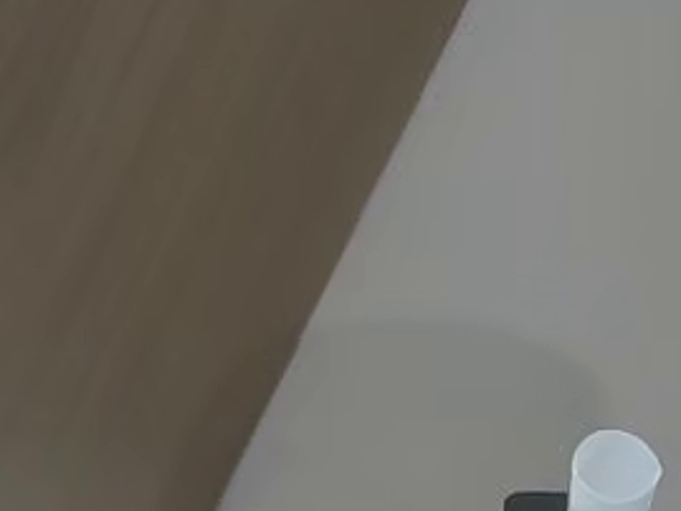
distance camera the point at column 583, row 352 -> 71.1 centimetres
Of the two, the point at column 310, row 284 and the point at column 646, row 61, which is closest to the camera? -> The point at column 646, row 61
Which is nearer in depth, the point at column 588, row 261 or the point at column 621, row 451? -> The point at column 621, row 451
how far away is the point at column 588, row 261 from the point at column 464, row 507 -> 20.7 centimetres
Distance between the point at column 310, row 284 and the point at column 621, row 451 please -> 69.0 centimetres
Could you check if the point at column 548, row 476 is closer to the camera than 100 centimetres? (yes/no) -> Yes
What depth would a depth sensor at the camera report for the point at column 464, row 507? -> 74.0 centimetres
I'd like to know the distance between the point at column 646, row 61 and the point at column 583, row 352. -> 21.5 centimetres
